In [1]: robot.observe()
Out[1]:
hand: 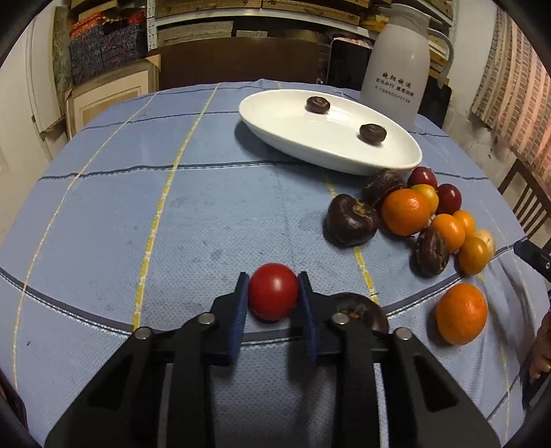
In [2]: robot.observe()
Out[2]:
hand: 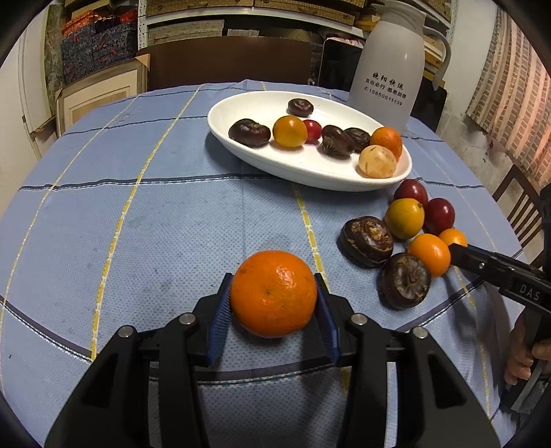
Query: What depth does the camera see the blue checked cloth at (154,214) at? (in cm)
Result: 15.8 centimeters
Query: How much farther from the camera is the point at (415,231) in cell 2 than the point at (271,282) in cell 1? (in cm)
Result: 4.3 centimeters
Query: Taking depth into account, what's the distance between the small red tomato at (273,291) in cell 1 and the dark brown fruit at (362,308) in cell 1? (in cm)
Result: 4.8 centimeters
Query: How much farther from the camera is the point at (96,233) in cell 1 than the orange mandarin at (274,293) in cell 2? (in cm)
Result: 5.2 centimeters
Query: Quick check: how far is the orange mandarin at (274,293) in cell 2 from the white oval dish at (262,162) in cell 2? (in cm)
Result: 10.8 centimeters
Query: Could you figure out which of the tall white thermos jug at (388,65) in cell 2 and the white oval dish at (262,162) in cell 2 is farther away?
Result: the tall white thermos jug
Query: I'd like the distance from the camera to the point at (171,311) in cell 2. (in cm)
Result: 11.2 centimeters
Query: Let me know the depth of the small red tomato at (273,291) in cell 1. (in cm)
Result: 10.6 centimeters
